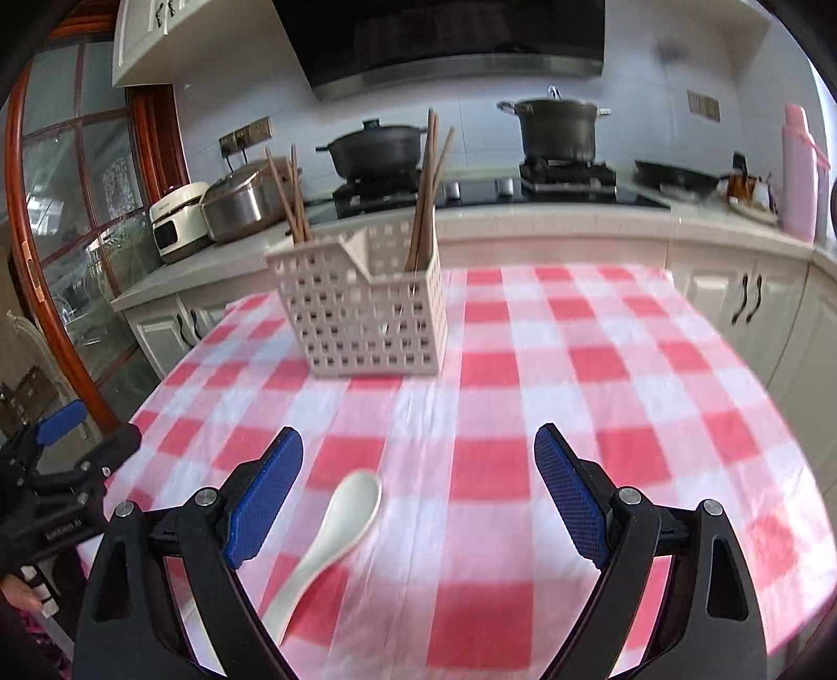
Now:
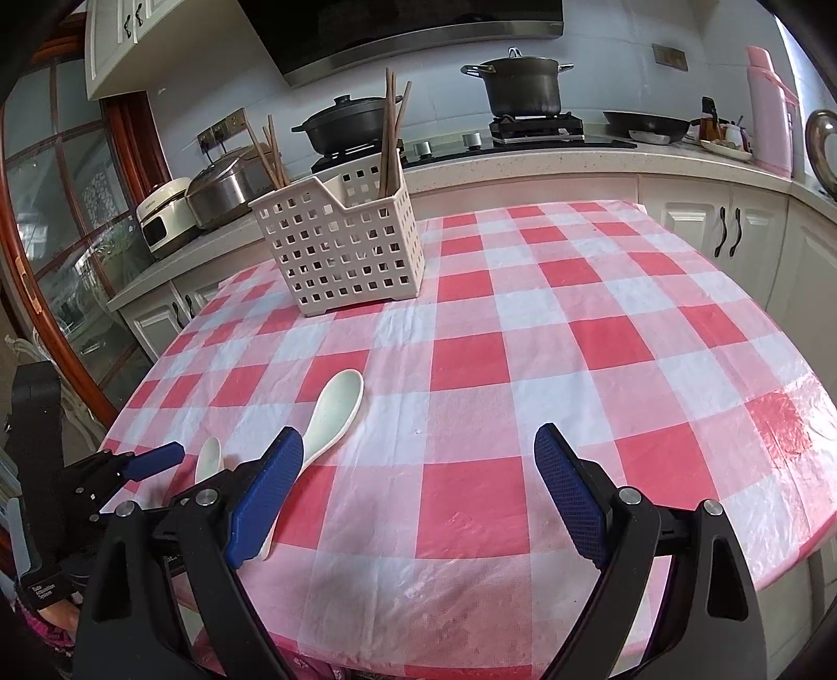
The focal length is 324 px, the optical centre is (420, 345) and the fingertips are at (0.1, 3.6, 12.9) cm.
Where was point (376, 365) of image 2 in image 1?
[393, 460]
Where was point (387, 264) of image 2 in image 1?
[411, 341]
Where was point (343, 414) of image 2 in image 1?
[358, 523]
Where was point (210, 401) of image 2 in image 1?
[212, 461]
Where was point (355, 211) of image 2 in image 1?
[382, 283]
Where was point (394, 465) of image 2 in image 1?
[409, 578]
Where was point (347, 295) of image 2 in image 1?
[364, 365]
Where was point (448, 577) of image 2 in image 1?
out of view
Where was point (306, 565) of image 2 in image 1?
[320, 660]
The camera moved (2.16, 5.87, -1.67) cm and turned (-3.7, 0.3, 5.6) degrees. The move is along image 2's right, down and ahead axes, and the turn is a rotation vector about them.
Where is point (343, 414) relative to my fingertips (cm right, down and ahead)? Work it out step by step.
Same point in image 1: (358, 523)
Lens distortion: too large to triangulate
Depth ≈ 21.0 cm
Right of the camera ≈ -5.2 cm
Down from the camera ≈ 4.6 cm
From the fingertips = (right, down, depth) - fingertips = (-5.2, 4.6, 21.0) - (0.1, 3.6, 12.9) = (-5.3, 1.0, 8.1) cm
Would the fingertips close on that exact spot? no
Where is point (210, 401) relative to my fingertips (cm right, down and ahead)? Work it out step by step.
Same point in image 1: (212, 461)
Lens distortion: too large to triangulate
Depth ≈ 28.0 cm
Right of the camera ≈ -21.7 cm
Down from the camera ≈ 5.8 cm
From the fingertips = (right, down, depth) - fingertips = (-21.7, 5.8, 28.0) - (0.1, 3.6, 12.9) = (-21.8, 2.2, 15.1) cm
Would the fingertips close on that exact spot? no
